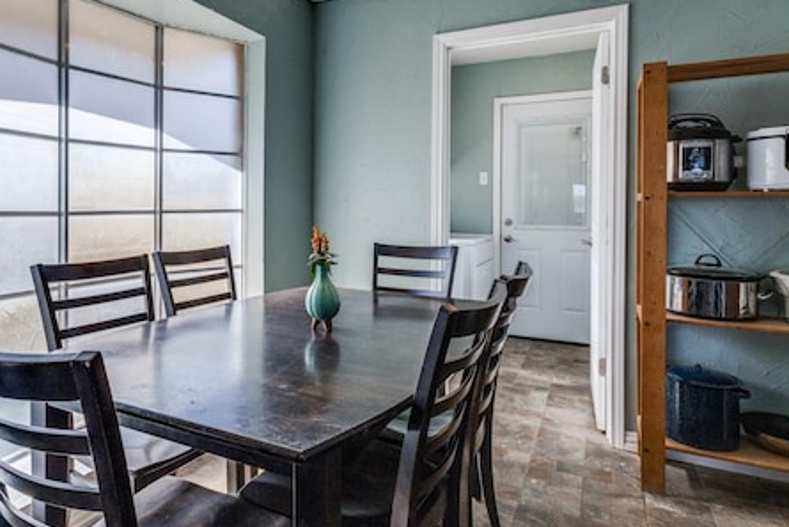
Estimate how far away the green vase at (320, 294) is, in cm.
164.4
